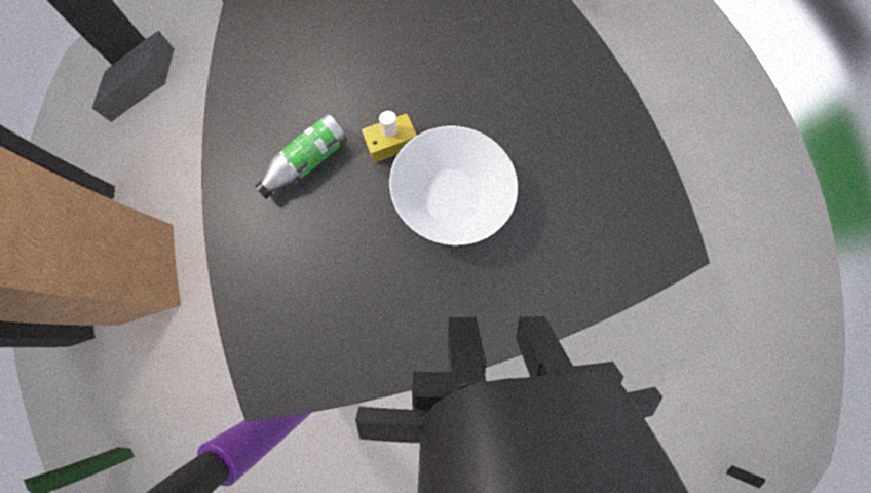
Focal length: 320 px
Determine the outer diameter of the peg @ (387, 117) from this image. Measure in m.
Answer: about 0.024 meters
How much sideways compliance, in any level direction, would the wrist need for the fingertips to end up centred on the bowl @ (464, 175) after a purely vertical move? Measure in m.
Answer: about 0.176 meters
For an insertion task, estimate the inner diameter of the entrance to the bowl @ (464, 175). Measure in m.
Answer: about 0.175 meters
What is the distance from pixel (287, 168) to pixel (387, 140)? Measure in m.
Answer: about 0.160 meters
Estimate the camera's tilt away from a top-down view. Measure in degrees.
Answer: about 11°
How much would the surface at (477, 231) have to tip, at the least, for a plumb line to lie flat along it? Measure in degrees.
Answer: about 36°
